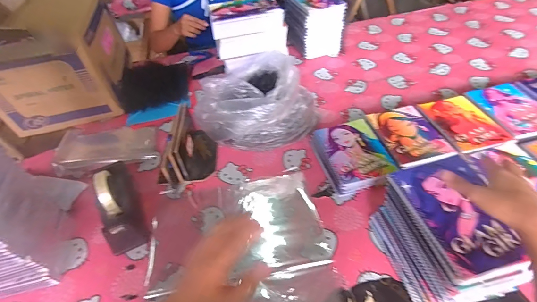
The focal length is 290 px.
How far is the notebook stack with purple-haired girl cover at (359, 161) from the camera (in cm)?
75.5
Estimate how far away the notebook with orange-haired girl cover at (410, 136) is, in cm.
77.0
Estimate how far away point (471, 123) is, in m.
0.78
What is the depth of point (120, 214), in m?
0.62
